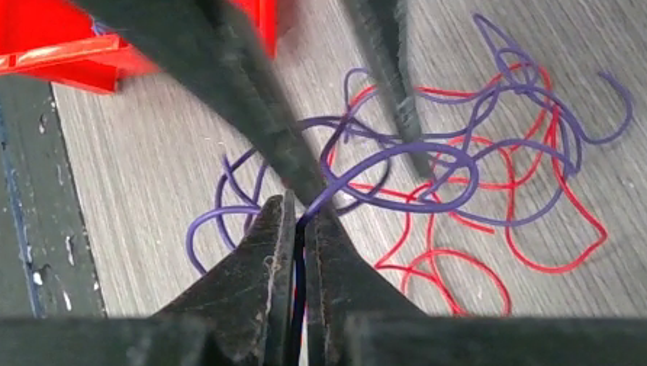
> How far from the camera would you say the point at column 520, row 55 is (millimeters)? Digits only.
294
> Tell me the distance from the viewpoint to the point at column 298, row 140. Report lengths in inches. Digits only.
5.9
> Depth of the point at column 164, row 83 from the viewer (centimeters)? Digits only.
40.1
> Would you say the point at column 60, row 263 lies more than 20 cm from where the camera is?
yes
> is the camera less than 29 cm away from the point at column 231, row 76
yes
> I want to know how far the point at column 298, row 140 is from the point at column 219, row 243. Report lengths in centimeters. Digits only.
23.3
